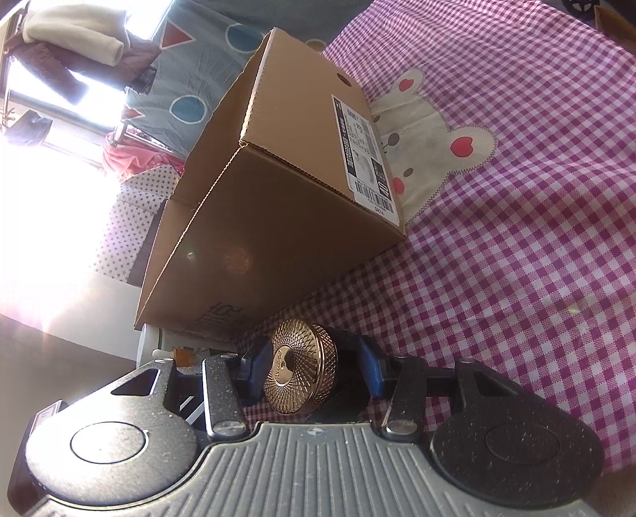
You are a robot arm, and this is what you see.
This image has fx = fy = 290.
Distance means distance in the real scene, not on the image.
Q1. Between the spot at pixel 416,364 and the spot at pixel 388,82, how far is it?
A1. 25.4cm

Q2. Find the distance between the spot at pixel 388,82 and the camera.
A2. 23.3cm

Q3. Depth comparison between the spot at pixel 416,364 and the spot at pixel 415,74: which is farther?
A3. the spot at pixel 415,74

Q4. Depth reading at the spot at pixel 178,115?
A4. 137.8cm

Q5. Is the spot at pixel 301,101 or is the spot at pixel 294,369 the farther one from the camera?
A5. the spot at pixel 301,101

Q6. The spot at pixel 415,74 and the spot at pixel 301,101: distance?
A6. 12.4cm

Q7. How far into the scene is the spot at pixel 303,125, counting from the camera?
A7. 14.3cm

